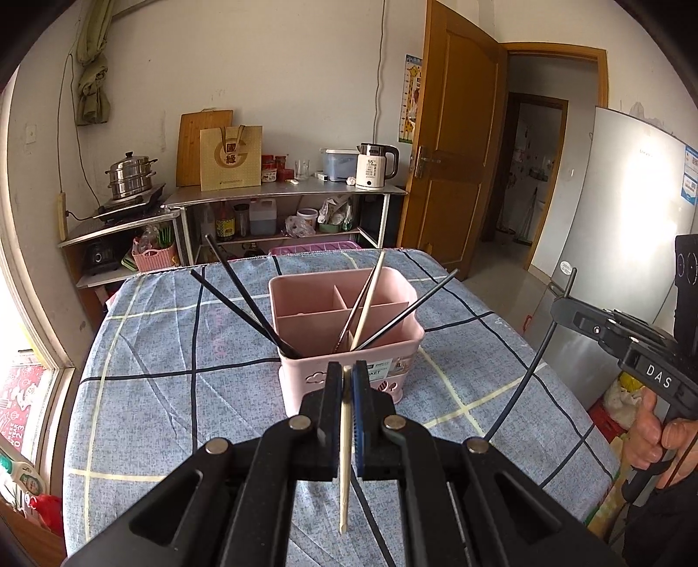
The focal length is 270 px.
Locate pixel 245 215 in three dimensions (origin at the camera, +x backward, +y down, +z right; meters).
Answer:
(-1.401, -0.482, -0.565)

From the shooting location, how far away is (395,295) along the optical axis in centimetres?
30.8

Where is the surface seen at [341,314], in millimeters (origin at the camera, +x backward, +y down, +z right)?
(-271, 15, -3)

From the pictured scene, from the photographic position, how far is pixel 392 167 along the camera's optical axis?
4.037 ft

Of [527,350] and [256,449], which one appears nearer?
[256,449]

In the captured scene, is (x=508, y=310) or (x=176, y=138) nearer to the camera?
(x=176, y=138)

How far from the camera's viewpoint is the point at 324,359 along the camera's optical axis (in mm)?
232

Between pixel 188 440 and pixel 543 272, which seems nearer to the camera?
pixel 188 440

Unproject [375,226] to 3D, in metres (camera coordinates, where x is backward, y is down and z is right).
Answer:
(-1.522, -0.429, 0.178)

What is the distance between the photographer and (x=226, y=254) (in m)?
1.505

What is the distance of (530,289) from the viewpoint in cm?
212.9

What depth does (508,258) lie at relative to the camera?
2.687 metres

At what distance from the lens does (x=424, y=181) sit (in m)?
1.325

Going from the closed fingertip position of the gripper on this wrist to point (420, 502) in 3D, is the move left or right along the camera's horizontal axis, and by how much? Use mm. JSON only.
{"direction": "right", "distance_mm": 18}

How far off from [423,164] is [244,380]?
1.365 m

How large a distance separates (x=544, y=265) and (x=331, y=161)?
2460 mm

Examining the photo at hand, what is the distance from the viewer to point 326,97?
49.56 inches

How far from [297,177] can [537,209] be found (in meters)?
3.579

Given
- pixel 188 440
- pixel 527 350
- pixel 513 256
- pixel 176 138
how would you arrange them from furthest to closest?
pixel 513 256 → pixel 176 138 → pixel 527 350 → pixel 188 440

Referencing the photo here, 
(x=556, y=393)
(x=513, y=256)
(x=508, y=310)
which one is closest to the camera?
(x=556, y=393)

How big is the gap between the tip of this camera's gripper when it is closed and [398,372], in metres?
0.170

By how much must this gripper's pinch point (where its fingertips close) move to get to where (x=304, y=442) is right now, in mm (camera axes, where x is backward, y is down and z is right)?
(58, 8, -12)

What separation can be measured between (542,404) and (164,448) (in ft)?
1.680

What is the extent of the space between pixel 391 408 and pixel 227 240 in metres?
1.540

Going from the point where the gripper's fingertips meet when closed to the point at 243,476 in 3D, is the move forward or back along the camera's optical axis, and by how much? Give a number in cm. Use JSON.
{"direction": "back", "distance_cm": 6.8}

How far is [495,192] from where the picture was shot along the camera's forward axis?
8.705ft

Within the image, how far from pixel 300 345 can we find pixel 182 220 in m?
1.062
